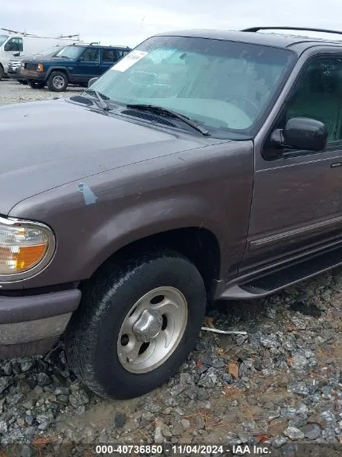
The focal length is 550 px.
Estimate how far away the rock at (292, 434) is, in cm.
281.4
